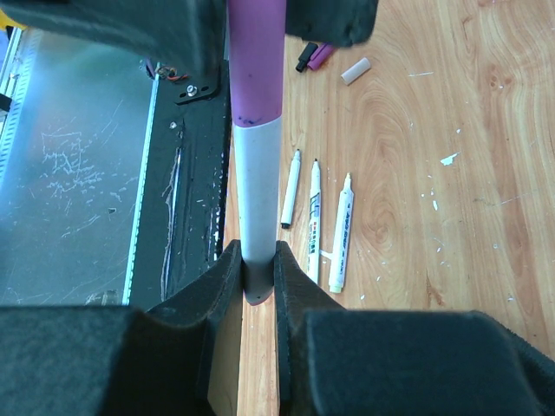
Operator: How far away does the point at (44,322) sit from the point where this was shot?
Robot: 1.3 in.
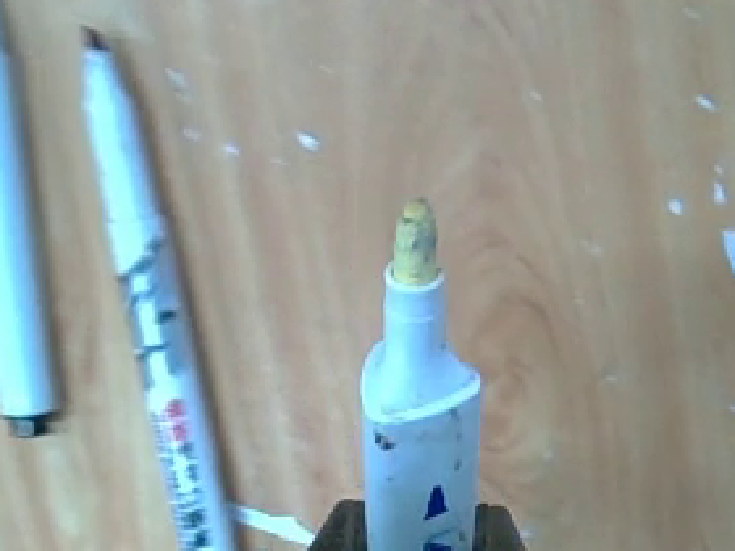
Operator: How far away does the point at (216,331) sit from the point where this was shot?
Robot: 7.8 in.
